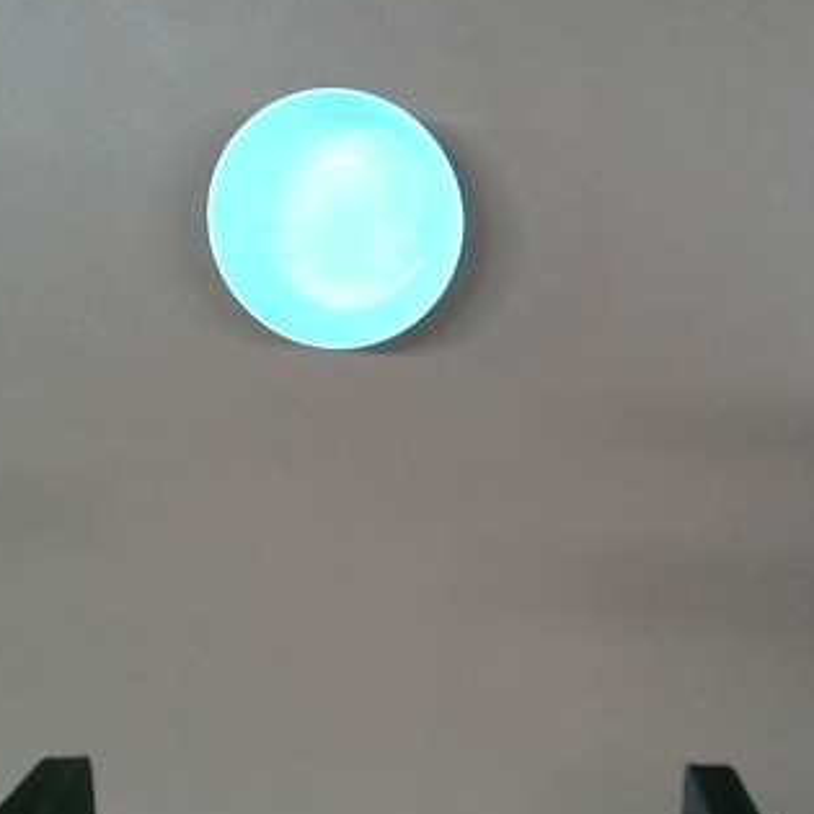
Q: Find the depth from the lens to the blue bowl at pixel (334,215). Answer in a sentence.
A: Seen from the camera, the blue bowl at pixel (334,215) lies at a depth of 19.8 in.
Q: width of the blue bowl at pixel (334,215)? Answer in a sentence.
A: Edge to edge, the blue bowl at pixel (334,215) spans 4.9 in.
